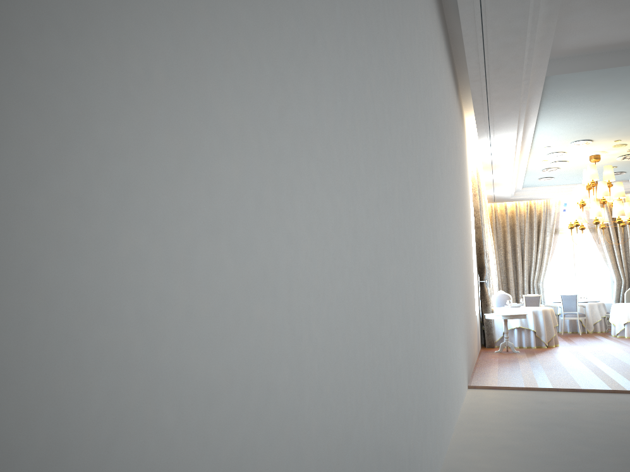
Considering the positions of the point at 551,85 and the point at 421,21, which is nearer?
the point at 421,21

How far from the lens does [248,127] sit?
45.1 inches

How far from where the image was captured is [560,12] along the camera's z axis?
6768mm

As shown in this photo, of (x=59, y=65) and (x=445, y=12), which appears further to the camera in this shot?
(x=445, y=12)

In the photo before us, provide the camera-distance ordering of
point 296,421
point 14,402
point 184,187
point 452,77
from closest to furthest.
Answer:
1. point 14,402
2. point 184,187
3. point 296,421
4. point 452,77

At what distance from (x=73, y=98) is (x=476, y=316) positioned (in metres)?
10.7

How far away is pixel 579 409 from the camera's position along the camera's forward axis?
5.90 m

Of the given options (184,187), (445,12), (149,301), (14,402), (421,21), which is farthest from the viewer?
(445,12)

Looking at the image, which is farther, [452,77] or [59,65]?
[452,77]

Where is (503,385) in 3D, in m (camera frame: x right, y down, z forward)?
(2.44, 1.95, 7.26)

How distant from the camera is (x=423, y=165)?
156 inches

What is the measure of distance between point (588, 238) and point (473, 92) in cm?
1813

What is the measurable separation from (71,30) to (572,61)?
8.68 metres

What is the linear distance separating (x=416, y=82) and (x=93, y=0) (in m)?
3.35

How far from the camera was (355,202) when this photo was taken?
1.99 m

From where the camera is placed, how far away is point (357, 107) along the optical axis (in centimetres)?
210

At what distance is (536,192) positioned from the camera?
56.0ft

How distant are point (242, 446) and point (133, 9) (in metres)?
0.77

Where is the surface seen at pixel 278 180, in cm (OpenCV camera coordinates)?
(-8, -13, 130)

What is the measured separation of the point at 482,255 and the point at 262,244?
462 inches

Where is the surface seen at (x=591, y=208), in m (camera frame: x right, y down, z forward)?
(6.05, -0.60, 12.23)

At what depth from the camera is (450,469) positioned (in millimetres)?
4028

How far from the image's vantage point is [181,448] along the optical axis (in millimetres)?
851
